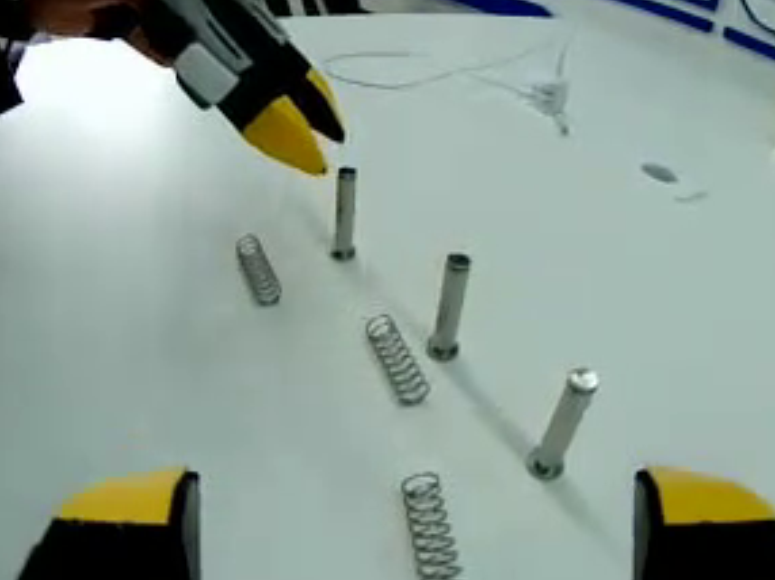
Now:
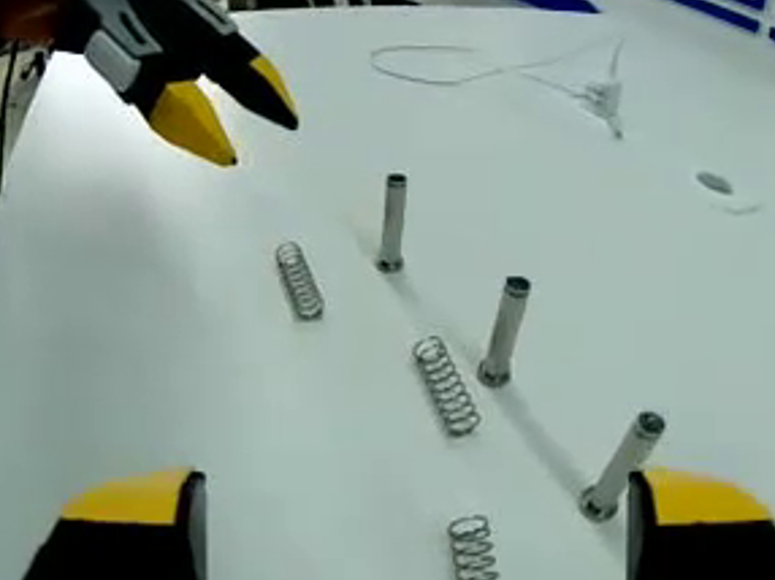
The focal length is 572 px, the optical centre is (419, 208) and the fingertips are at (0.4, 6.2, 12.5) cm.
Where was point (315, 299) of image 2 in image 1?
[274, 287]
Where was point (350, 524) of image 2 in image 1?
[310, 487]
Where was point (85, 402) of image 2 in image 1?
[61, 394]
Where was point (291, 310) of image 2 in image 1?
[251, 297]
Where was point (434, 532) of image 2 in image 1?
[388, 490]
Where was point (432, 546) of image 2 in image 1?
[386, 502]
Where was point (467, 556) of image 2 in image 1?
[420, 511]
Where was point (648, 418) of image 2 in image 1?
[584, 375]
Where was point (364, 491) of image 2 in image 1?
[322, 457]
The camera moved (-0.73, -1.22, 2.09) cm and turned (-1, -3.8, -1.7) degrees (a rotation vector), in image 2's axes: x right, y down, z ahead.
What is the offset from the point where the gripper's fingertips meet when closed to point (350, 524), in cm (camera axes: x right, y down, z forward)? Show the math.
Match in image 1: (310, 487)
Lens distortion: too large to triangulate
Depth by eye: about 19.0 cm
Right of the camera: about -2.6 cm
Down from the camera: about 11.8 cm
Offset = (right, down, depth) - fingertips = (-2.6, 11.8, 19.0) - (0.4, 6.2, 12.5) = (-3.0, 5.6, 6.5) cm
Between the fingers? no
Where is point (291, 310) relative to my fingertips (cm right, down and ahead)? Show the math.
Match in image 1: (251, 297)
Lens distortion: small
Without the rotation = (251, 297) rotated by (1, 3.8, 1.7) degrees = (289, 281)
Disparity in y = 281 - 310 = -29 px
Pixels from centre = 281 - 208 = 73 px
Depth = (focal length * move down - pixels from centre * move ahead) / disparity = (572 * (-1.22) - 73 * 2.09) / (-29) = (-697.84 - 152.57) / (-29) = -850.41 / (-29) = 29.3 cm
Right of the camera: about -6.7 cm
Down from the camera: about 5.3 cm
Offset = (right, down, depth) - fingertips = (-6.7, 5.3, 29.3) - (0.4, 6.2, 12.5) = (-7.1, -0.9, 16.8) cm
Between the fingers? no
